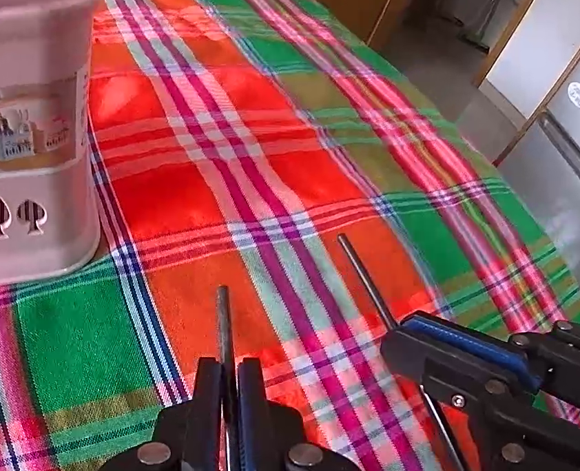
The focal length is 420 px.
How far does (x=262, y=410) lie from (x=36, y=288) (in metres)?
0.105

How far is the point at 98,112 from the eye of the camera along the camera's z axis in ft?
0.685

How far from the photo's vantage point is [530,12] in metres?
2.065

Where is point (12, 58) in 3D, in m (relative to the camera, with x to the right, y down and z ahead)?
(-0.064, -0.044, 0.079)

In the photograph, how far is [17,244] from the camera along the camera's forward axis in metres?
0.132

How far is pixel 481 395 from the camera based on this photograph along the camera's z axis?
0.119m

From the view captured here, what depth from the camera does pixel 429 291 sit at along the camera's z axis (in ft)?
0.685

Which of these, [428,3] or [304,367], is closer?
[304,367]

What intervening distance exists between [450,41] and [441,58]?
61.8 centimetres

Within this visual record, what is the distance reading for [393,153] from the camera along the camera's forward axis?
0.274 meters

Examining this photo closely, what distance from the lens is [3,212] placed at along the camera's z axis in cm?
11.9

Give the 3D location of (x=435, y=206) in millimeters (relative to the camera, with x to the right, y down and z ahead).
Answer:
(92, -19, 257)

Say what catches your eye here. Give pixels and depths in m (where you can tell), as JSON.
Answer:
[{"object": "dark chopstick", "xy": [224, 323]}, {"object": "plaid cloth", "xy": [306, 110], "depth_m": 0.271}]

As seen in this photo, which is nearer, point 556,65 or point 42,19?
point 42,19

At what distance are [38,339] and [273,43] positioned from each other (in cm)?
28.6

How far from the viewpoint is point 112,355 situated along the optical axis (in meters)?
0.138

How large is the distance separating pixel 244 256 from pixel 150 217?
4.5 centimetres

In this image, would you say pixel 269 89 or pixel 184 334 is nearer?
pixel 184 334
